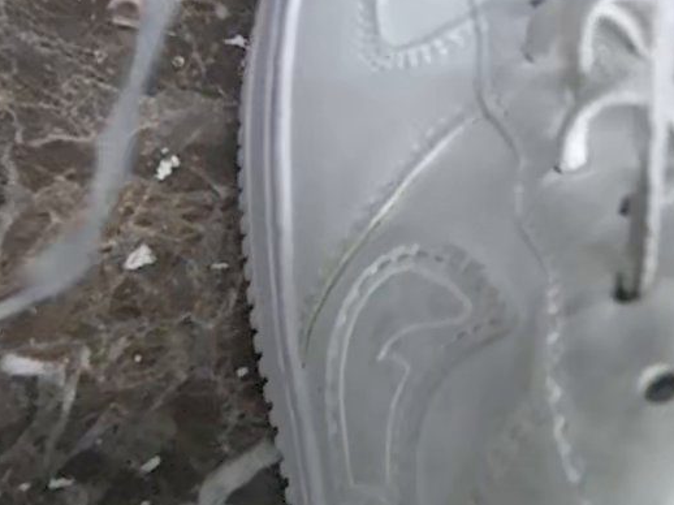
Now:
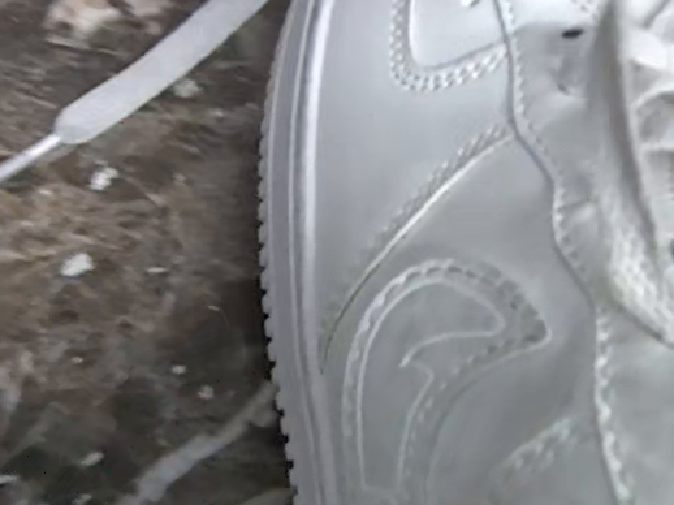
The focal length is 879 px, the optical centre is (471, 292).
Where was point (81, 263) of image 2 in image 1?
[142, 256]
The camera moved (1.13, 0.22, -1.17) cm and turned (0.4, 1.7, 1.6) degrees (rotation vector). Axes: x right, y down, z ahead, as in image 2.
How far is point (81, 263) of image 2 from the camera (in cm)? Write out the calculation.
Same point in image 1: (142, 256)
Lens distortion: small
Corrected for the turn = (142, 256) rotated by (-0.4, -1.7, -1.6) degrees = (111, 271)
Parallax in x = 111 - 81 = 30 px
Pixels from centre = 111 - 471 = -360 px
Depth = (focal length * move right - pixels from centre * move ahead) / parallax = (879 * 1.13 - (-360) * (-1.17)) / 30 = (993.27 - 421.2) / 30 = 572.07 / 30 = 19.1 cm
